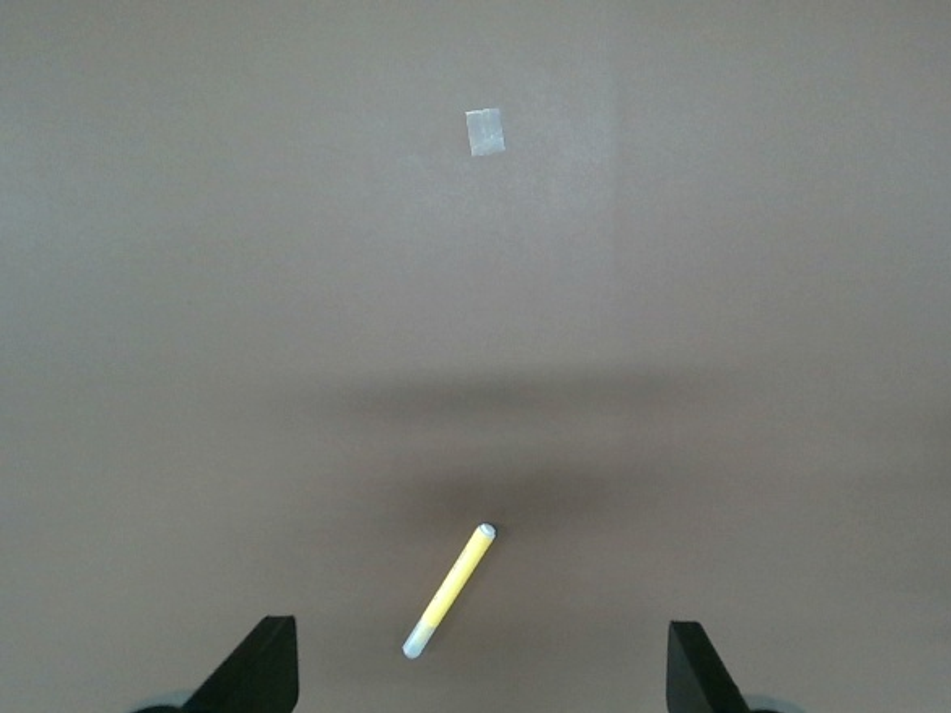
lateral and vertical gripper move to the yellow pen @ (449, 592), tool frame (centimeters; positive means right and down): -5.0, 12.6
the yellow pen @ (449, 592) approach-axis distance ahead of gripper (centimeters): 33.2
